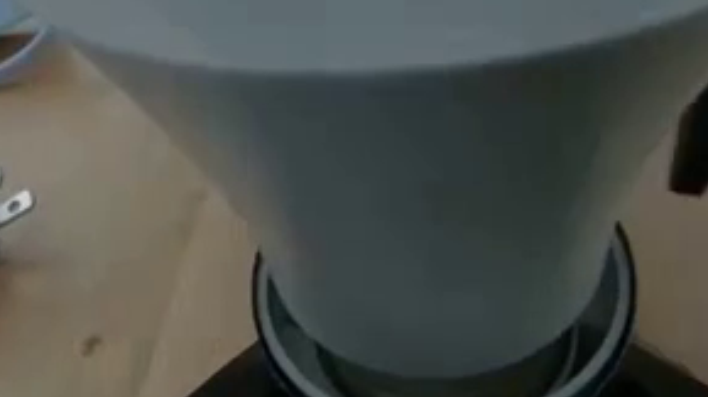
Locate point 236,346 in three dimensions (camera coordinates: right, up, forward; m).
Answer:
(-0.025, -0.032, 0.170)

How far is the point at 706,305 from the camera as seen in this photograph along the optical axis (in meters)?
0.160

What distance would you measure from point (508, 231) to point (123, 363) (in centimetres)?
13.6

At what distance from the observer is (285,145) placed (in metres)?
0.048

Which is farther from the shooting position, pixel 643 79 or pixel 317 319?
pixel 317 319

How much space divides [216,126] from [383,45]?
0.013 meters

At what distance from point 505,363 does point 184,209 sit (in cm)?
14.3

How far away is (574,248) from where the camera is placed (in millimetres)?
60

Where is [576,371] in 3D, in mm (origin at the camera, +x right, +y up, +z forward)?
(23, -18, 80)

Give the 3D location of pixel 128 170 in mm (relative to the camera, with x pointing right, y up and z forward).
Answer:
(-61, 7, 217)

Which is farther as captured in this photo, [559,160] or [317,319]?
[317,319]

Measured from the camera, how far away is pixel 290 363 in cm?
8.2

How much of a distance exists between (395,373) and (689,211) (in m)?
0.129

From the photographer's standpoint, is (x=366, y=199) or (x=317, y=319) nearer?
(x=366, y=199)

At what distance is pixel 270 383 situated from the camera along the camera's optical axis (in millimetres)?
89

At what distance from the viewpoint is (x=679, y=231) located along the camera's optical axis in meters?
0.174

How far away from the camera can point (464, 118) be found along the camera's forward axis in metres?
0.044

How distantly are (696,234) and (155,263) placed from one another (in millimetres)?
125

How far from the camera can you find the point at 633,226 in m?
0.178

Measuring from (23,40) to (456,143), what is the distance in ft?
0.833

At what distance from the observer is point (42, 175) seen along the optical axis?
22.0cm
